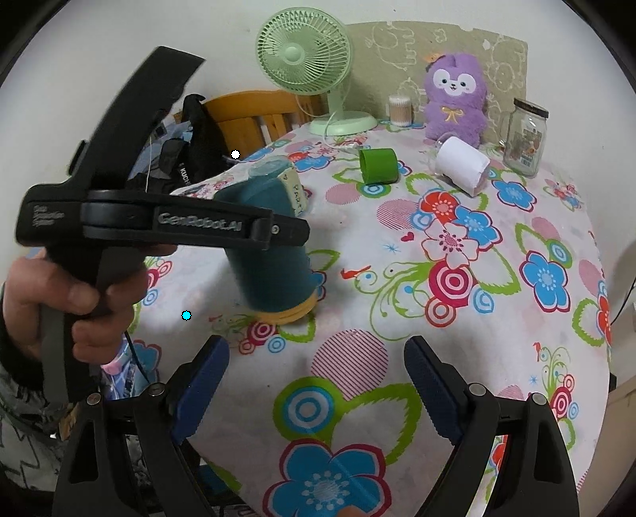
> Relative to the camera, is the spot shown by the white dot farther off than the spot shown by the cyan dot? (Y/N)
Y
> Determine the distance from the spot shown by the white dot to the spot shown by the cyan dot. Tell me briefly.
Looks like 985 millimeters.
